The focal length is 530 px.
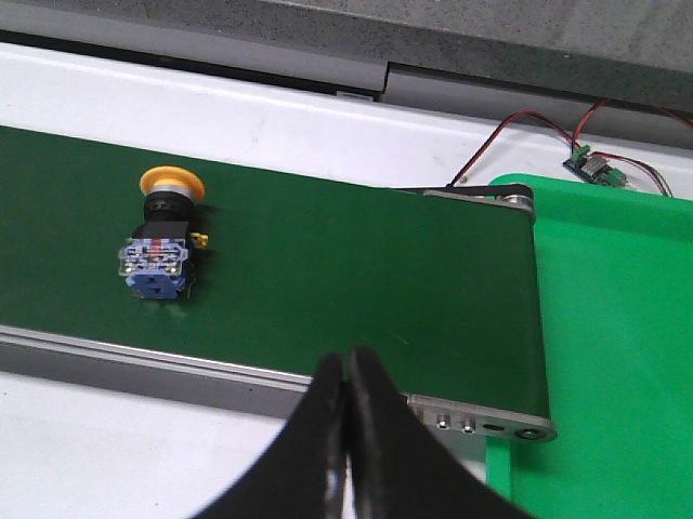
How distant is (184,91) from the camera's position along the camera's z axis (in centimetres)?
52.1

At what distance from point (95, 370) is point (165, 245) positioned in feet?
0.306

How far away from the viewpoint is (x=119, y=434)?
12.74 inches

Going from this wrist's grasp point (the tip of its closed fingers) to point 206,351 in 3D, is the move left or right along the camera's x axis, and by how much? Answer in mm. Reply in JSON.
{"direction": "left", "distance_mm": 77}

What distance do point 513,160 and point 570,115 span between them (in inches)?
3.13

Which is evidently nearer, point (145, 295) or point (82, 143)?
point (145, 295)

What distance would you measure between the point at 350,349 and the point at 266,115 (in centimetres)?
29.2

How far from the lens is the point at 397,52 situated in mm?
477

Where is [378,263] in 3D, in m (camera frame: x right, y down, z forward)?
(0.022, 0.010, 0.336)

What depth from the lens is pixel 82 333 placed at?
0.289m

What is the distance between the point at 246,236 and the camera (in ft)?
1.111

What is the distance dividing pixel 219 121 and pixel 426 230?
0.248 metres

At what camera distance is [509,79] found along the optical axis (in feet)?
1.573

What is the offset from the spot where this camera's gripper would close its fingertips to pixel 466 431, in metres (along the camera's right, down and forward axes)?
(0.063, 0.067, 0.171)

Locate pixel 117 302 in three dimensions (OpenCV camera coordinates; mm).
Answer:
(-127, 31, 302)

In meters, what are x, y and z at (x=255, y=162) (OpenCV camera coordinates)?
(-0.078, -0.075, 0.472)

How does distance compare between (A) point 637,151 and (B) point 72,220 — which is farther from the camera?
(A) point 637,151

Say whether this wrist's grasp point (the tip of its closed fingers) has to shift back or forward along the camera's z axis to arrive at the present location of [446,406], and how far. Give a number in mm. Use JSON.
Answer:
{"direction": "forward", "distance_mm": 164}

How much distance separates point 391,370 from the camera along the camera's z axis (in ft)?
0.959

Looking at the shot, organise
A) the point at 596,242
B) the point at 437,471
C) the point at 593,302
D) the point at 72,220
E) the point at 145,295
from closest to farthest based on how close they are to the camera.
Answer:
the point at 437,471 → the point at 145,295 → the point at 72,220 → the point at 593,302 → the point at 596,242

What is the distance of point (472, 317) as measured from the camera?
1.039ft

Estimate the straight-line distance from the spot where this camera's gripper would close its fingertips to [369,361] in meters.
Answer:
0.014

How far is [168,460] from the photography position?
0.317 meters

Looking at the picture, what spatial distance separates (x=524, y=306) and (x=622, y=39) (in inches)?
11.65

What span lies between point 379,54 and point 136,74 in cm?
24.0

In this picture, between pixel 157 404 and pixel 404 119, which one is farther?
pixel 404 119

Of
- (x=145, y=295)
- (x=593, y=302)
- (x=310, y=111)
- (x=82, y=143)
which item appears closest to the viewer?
(x=145, y=295)
